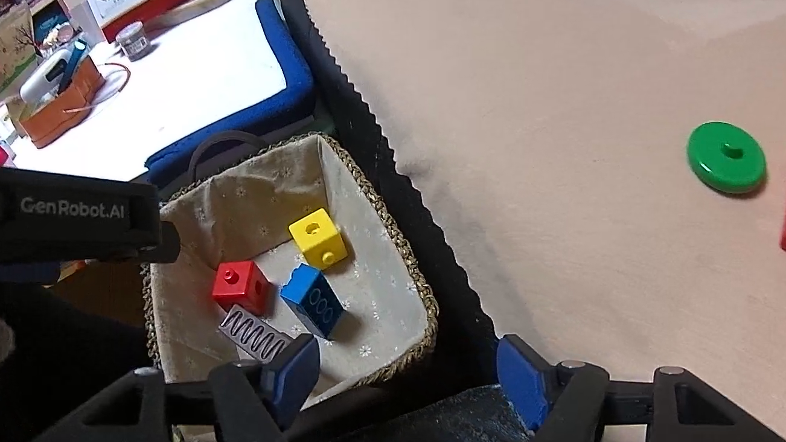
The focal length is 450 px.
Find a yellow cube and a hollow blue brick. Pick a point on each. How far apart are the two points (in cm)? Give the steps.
Yellow cube: at (320, 241), depth ≈ 36.7 cm
Hollow blue brick: at (309, 296), depth ≈ 31.2 cm
Gap in the image plane ≈ 3.8 cm
Depth gap = 36.7 - 31.2 = 5.5 cm
Straight-line distance = sqrt(gap in the image plane^2 + depth gap^2) = sqrt(3.8^2 + 5.5^2) = 6.7 cm
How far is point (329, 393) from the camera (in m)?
0.237
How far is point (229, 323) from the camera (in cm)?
32.4
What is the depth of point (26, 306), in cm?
22.4
